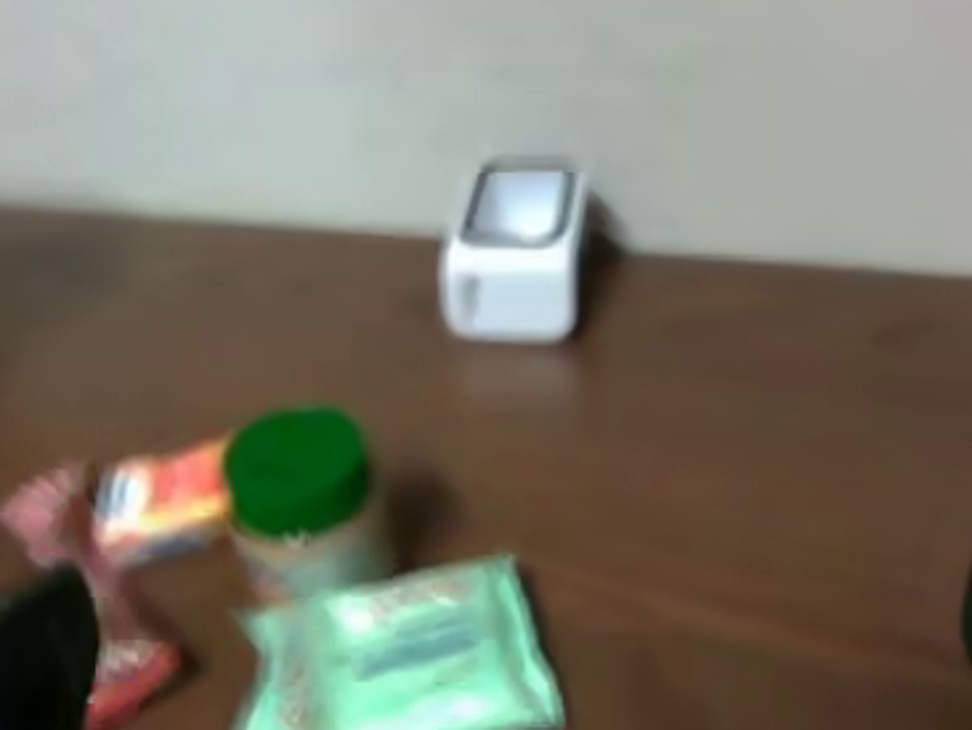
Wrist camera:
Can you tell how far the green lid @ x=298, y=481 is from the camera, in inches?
It's roughly 13.7 in from the lens.
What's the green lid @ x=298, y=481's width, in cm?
My estimate is 5.6 cm.
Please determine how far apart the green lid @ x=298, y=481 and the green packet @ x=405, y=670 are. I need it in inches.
It comes to 3.3 in.
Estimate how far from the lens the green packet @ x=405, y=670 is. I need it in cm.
Roughly 33.4 cm.
